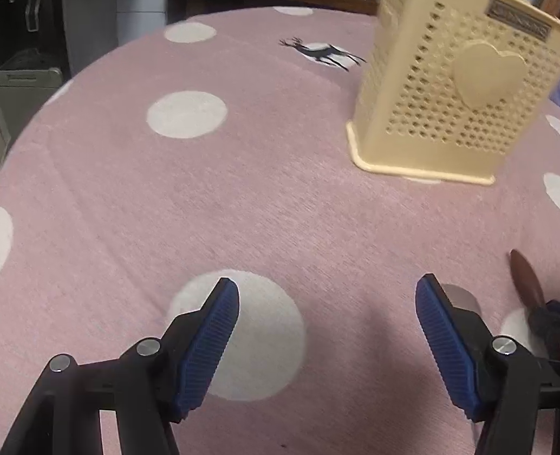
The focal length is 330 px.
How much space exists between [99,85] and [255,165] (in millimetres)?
203

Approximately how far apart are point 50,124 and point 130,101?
0.274 ft

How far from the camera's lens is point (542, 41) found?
0.134 m

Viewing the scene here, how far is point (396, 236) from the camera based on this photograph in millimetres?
205

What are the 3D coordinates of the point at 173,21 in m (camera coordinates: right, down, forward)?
(-0.322, -0.558, 0.766)

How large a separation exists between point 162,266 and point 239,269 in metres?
0.044

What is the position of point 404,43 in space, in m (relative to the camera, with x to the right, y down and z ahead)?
(0.068, -0.104, 0.157)

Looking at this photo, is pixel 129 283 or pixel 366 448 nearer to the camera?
pixel 366 448

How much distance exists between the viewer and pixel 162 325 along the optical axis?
157 millimetres

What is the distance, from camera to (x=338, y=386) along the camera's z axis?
5.76 inches

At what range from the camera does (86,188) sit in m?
0.204

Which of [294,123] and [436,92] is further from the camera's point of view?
[294,123]

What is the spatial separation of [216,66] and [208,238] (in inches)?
8.51

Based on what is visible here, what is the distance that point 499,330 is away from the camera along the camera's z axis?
0.165 metres

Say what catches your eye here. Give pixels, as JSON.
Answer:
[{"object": "water dispenser", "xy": [30, 11]}]

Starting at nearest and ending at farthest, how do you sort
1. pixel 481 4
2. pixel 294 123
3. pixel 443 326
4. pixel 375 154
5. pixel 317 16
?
1. pixel 443 326
2. pixel 481 4
3. pixel 375 154
4. pixel 294 123
5. pixel 317 16

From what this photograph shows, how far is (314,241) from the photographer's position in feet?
0.647

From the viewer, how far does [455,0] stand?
128 millimetres
